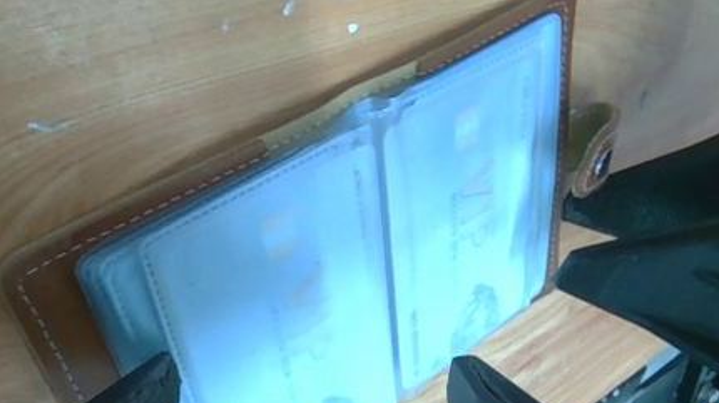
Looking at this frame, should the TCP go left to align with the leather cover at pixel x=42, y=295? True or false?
true
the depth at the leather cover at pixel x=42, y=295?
0.136 m
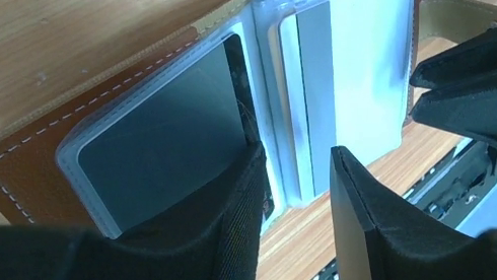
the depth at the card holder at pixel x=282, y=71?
0.138 m
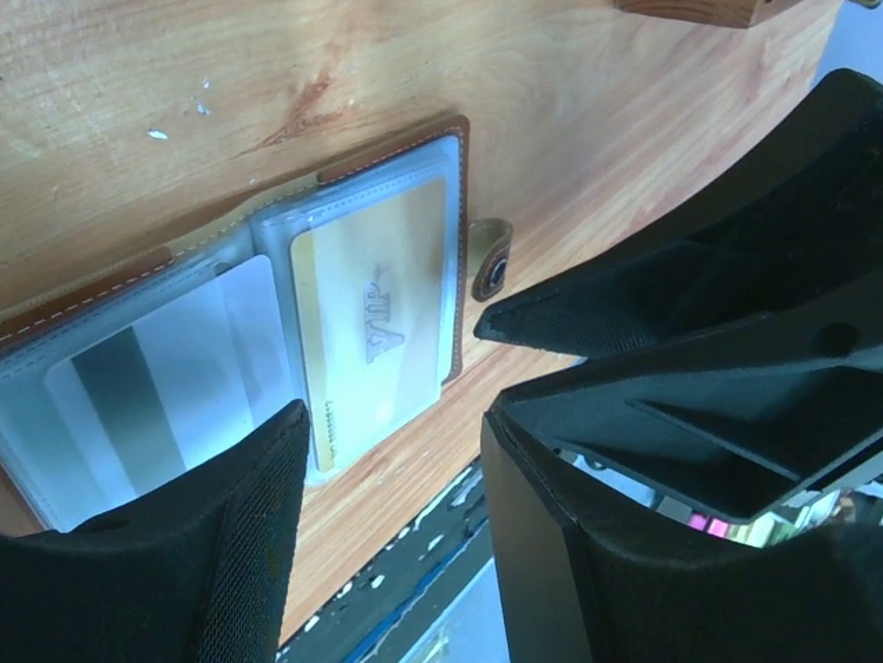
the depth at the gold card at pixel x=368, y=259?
0.161 m
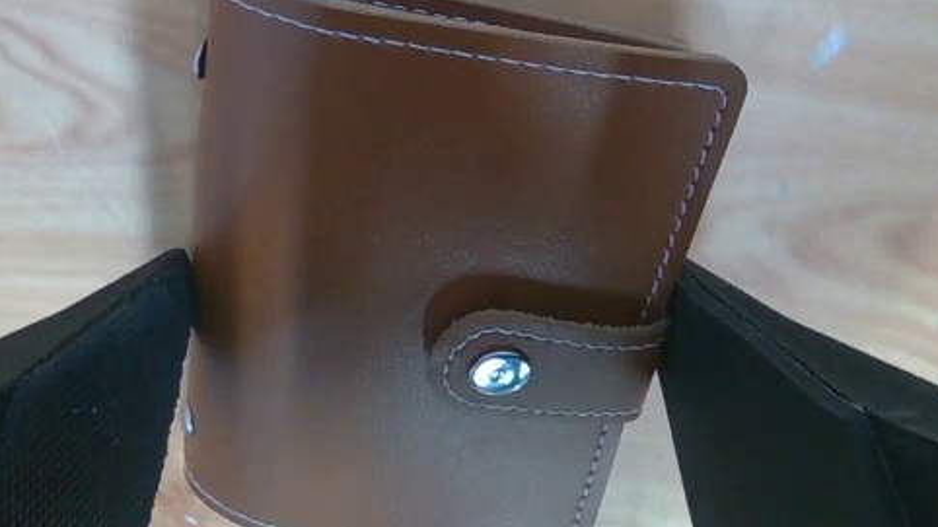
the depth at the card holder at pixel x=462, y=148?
0.111 m
